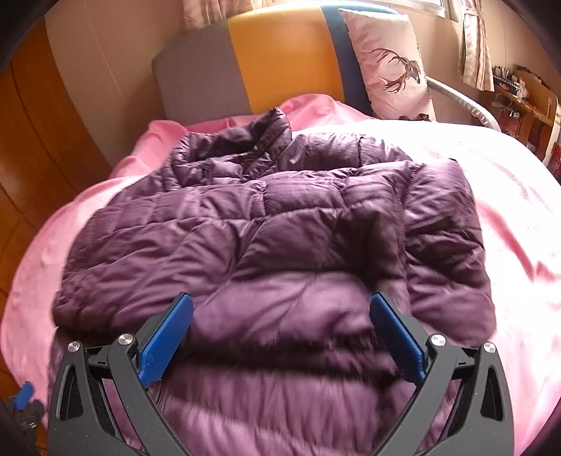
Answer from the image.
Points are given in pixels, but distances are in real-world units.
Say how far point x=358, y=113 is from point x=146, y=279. 29.9 inches
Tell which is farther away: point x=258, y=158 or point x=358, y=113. Point x=358, y=113
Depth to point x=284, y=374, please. 4.1 inches
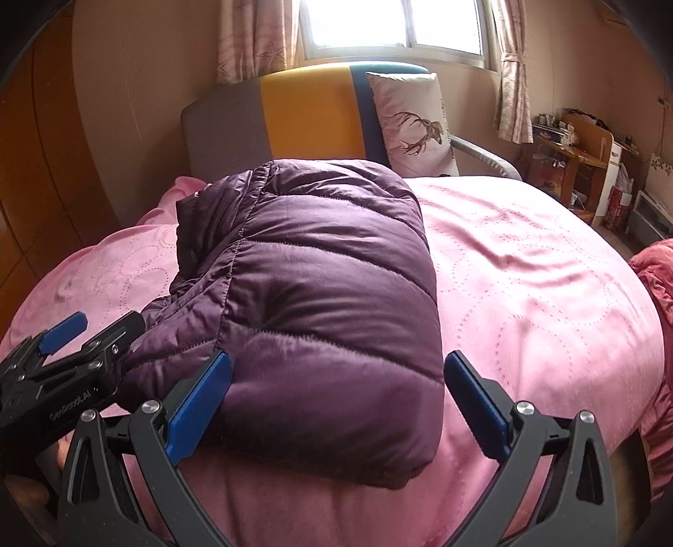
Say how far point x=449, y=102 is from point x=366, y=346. 61.6 inches
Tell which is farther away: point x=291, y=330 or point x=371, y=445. Point x=291, y=330
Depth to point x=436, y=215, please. 15.3 inches
